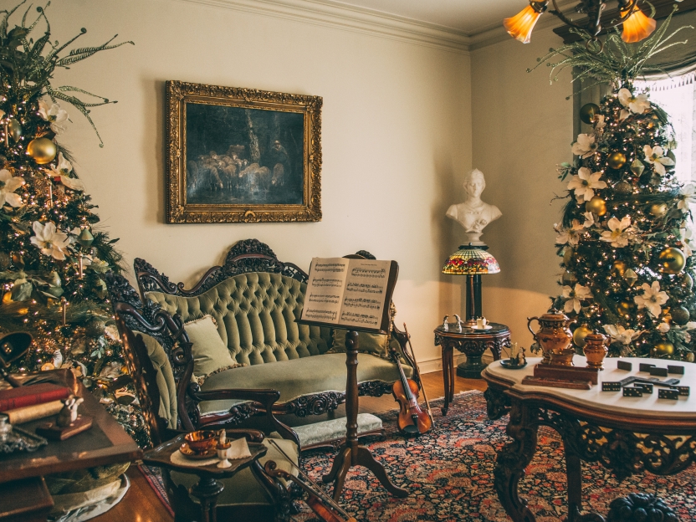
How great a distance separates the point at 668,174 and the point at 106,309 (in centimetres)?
367

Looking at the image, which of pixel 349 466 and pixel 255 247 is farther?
pixel 255 247

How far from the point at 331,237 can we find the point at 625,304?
2554mm

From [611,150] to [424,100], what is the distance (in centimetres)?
238

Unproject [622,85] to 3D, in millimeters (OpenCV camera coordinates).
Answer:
(1893, -1207, 3925)

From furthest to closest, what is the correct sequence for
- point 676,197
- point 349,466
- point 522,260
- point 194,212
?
1. point 522,260
2. point 194,212
3. point 676,197
4. point 349,466

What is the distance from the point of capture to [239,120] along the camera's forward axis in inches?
189

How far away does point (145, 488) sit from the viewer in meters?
3.41

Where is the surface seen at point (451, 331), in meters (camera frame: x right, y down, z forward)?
(0.81, 0.55, 4.56)

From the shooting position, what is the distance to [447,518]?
291 centimetres

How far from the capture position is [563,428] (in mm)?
2476

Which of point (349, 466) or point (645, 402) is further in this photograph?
point (349, 466)

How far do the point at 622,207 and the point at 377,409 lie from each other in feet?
7.93

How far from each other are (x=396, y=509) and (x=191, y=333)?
188 centimetres

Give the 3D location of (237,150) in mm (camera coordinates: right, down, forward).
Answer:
(-914, -917, 4805)

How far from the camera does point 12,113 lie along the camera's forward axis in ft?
10.4

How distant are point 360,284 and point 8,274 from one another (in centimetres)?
183

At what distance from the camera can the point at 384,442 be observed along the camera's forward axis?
399 centimetres

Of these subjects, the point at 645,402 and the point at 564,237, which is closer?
the point at 645,402

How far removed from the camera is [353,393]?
3037 millimetres

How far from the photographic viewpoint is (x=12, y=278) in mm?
3052

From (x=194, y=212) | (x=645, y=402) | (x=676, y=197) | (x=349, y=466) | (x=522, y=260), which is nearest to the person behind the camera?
(x=645, y=402)

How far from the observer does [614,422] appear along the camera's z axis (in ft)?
7.27
